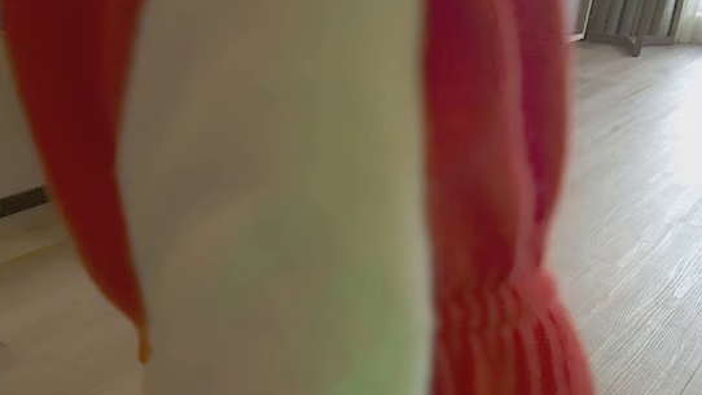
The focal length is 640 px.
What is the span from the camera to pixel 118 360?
0.93 meters

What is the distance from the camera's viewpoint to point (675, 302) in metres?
1.17

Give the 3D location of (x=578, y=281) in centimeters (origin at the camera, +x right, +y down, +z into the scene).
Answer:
(41.3, 15.8, 121.4)

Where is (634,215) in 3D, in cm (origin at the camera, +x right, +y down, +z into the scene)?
(62.6, 4.7, 150.5)

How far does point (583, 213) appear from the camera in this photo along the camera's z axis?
4.944 feet

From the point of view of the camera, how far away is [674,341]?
1.05 m

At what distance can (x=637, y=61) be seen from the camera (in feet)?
9.84

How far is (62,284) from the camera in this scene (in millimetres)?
1128

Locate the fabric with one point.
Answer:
[281,237]

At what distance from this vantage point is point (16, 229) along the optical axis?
132.7 centimetres

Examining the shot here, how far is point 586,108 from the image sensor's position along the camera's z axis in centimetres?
227.2
